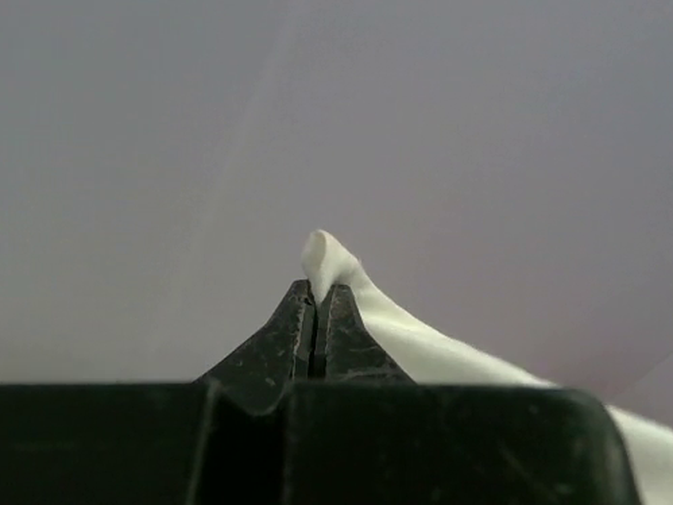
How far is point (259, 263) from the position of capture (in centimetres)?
54.6

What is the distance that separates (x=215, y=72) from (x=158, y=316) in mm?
288

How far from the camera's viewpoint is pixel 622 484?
1.22 inches

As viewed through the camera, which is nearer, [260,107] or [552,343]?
[260,107]

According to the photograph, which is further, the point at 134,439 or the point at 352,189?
the point at 352,189

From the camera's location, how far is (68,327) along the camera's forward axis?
55.2cm

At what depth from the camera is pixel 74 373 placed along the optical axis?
0.607 m

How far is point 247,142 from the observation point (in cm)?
44.1

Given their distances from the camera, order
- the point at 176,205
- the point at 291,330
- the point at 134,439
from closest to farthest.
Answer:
the point at 134,439
the point at 291,330
the point at 176,205

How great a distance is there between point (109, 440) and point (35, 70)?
1.334 feet

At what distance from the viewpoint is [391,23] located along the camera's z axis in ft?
1.291

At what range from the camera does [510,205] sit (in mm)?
564

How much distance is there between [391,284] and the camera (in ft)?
2.021

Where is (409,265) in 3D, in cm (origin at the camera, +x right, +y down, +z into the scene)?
(8.2, 1.4, 59.8)

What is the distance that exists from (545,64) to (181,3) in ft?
0.983

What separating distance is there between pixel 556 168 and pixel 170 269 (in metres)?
0.404

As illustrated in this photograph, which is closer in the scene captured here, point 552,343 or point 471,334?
point 471,334

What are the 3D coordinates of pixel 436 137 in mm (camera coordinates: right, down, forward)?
(91, -105, 479)

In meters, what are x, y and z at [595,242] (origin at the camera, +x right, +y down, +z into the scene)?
(0.316, -0.012, 0.640)

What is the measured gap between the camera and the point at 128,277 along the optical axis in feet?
1.710

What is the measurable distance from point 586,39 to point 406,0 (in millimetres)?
169

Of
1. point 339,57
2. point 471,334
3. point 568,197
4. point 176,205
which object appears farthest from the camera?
point 471,334

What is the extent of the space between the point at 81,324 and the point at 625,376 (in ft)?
2.860
